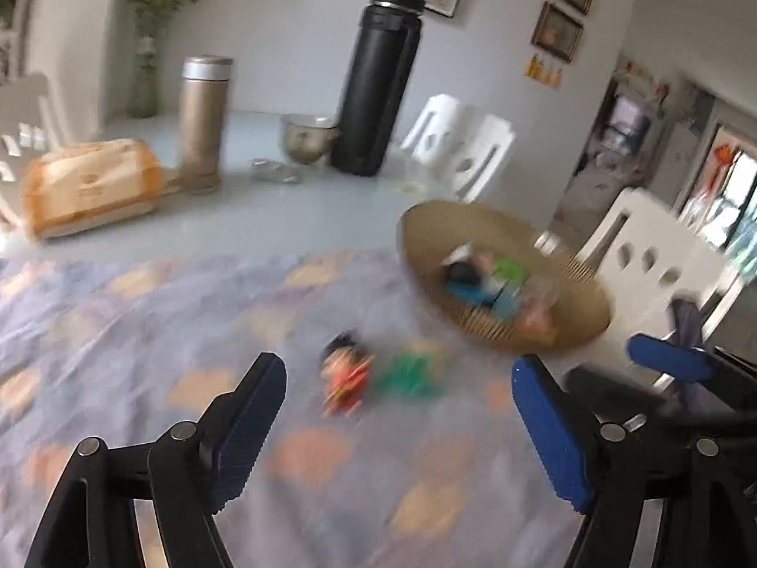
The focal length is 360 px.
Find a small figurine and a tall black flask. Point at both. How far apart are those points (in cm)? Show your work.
Small figurine: at (345, 364), depth ≈ 26.4 cm
Tall black flask: at (391, 26), depth ≈ 51.3 cm
Gap in the image plane ≈ 47.1 cm
Depth gap = 51.3 - 26.4 = 24.9 cm
Total distance = √(gap in the image plane² + depth gap²) = √(47.1² + 24.9²) = 53.3 cm
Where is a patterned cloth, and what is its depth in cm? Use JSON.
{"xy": [404, 515], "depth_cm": 19.6}
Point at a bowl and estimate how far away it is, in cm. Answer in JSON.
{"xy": [309, 138], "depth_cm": 61.3}
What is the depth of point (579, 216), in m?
3.83
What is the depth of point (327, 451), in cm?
22.5
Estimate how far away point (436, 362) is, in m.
0.33
